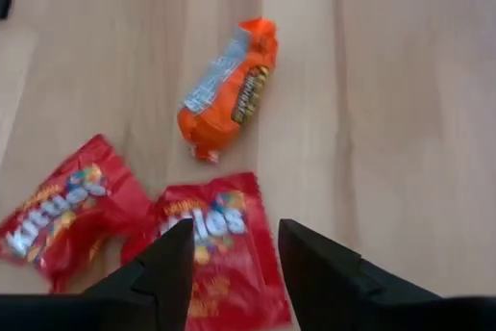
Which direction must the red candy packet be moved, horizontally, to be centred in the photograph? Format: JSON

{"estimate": "right"}

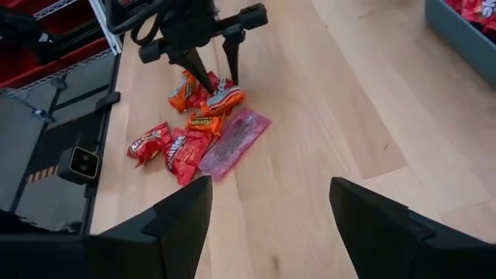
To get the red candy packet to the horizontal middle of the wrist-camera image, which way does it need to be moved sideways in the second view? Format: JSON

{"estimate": "right"}

